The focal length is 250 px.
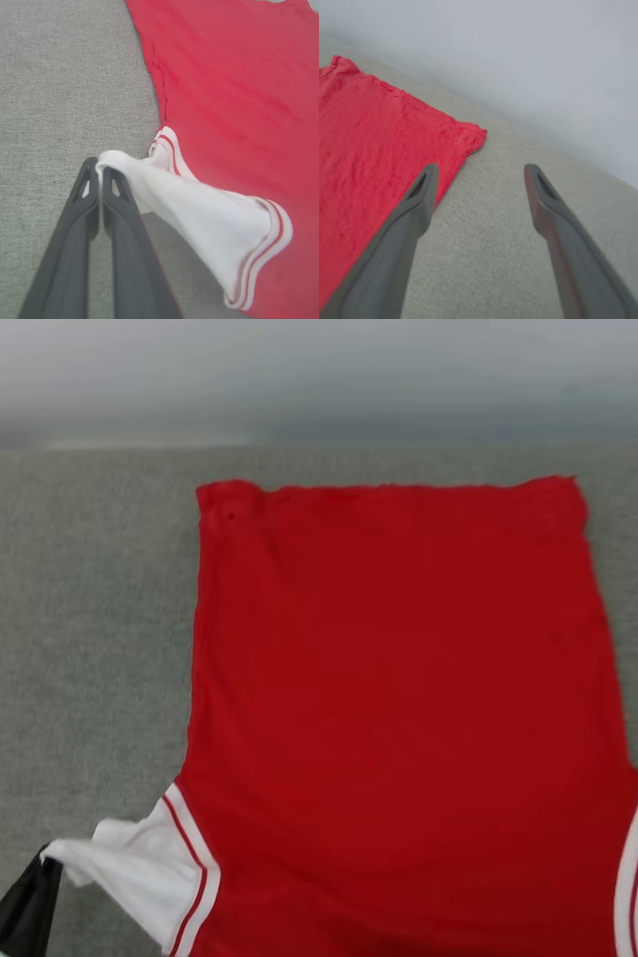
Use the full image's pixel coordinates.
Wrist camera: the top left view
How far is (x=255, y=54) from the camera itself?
0.314 meters

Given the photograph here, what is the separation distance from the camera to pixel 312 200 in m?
0.223

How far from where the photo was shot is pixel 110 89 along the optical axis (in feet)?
0.706

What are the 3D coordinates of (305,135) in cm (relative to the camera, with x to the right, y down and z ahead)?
(13.9, -2.4, 26.4)

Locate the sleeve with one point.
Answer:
(194, 215)

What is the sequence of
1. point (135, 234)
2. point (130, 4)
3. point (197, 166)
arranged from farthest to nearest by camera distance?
point (130, 4), point (197, 166), point (135, 234)

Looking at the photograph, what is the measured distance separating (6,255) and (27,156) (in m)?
0.066

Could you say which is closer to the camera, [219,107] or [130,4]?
[219,107]

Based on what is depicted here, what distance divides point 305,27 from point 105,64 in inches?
13.23

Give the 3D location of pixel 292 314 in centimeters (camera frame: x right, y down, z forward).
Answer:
(8.5, 10.0, 17.8)

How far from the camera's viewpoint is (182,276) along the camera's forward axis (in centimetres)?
17.0

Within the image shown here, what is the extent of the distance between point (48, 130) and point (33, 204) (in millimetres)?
58

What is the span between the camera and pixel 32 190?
156 mm

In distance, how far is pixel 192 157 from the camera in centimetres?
20.4

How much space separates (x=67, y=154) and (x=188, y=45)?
0.195 meters

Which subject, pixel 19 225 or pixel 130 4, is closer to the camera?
pixel 19 225

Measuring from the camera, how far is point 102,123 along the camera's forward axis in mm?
196

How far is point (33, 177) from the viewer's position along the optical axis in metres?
0.160
